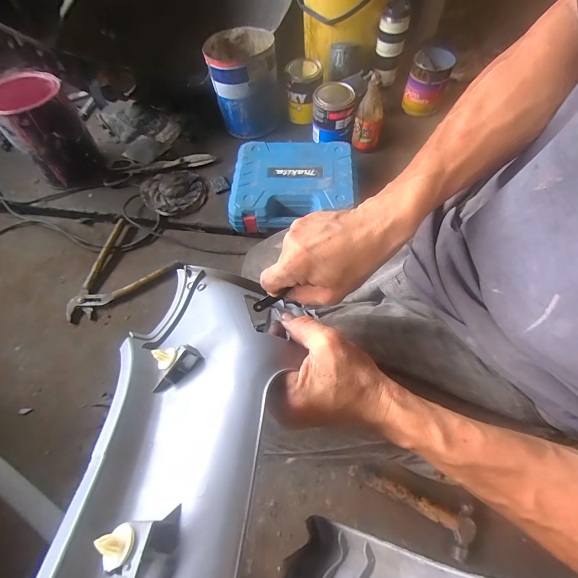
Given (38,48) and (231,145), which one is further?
(231,145)

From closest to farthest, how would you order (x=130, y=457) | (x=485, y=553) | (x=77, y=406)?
1. (x=130, y=457)
2. (x=485, y=553)
3. (x=77, y=406)

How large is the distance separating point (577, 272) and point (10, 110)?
3.172ft

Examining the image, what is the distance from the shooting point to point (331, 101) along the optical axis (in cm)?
76.6

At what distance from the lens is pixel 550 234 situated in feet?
0.767

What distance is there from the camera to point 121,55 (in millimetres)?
1023

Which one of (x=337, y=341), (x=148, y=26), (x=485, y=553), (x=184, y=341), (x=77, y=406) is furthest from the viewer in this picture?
(x=148, y=26)

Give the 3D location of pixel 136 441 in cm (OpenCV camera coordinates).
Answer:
(-10.4, 10.4, 21.7)

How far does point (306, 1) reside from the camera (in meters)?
0.833

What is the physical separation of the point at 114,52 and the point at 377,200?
114.6 cm

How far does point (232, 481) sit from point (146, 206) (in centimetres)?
73.7

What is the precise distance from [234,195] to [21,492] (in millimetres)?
645

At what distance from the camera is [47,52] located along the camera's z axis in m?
0.633

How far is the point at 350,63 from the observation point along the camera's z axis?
0.844 metres

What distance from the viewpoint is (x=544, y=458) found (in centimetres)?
22.1

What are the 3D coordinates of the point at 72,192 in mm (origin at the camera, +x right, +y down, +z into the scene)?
(-550, -246, 808)

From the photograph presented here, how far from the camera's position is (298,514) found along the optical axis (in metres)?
0.492

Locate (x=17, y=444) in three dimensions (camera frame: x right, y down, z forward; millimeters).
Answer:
(-470, 269, 552)

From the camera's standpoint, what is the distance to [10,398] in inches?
23.19

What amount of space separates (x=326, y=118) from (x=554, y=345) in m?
0.714

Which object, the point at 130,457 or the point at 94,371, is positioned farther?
the point at 94,371

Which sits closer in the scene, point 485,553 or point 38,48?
point 485,553

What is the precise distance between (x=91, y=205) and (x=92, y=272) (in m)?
0.214
